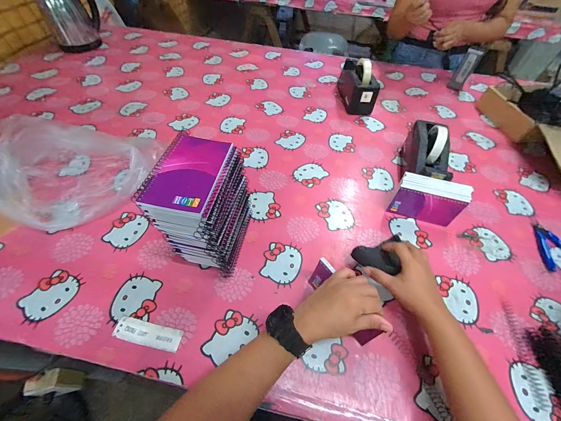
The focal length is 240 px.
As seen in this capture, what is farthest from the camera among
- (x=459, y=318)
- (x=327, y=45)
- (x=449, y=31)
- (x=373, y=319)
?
(x=327, y=45)

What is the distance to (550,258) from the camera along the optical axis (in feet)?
1.596

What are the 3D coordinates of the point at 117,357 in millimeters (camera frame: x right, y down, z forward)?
(-243, 220, 365)

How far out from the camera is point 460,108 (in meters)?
0.824

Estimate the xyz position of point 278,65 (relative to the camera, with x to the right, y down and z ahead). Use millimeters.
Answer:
(-8, -581, 977)

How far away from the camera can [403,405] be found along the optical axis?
0.347 metres

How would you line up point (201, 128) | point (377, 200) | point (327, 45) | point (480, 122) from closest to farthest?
point (377, 200) < point (201, 128) < point (480, 122) < point (327, 45)

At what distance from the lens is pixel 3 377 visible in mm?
587

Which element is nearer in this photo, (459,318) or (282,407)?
(282,407)

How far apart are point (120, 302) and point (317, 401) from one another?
349 millimetres

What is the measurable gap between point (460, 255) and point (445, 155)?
0.217 m

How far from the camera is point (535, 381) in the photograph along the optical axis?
1.195ft

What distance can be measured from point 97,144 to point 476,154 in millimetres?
1008

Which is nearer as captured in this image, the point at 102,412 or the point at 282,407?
the point at 282,407

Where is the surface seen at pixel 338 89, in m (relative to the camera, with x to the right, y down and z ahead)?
(0.204, -0.429, 0.865)

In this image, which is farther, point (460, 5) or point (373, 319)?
point (460, 5)

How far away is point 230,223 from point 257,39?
231.6cm

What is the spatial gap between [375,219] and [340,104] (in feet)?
1.524

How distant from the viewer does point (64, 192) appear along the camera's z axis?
53.5cm

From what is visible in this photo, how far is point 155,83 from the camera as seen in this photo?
83.4 centimetres

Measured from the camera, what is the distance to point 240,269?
45.4cm

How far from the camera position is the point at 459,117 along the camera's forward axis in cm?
79.1

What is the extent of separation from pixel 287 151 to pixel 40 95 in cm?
78.4
